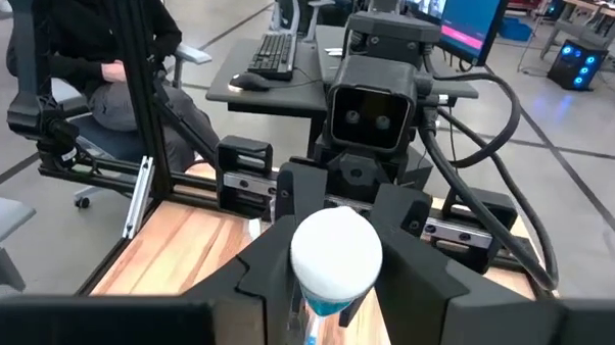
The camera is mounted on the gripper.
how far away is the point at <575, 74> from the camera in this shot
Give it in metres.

approximately 4.002 m

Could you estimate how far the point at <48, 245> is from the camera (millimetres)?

approximately 1453 mm

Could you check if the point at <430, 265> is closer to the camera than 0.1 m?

yes

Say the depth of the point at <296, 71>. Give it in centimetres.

approximately 110.8 cm

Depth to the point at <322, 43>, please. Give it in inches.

approximately 46.3 in

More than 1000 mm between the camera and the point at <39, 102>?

no

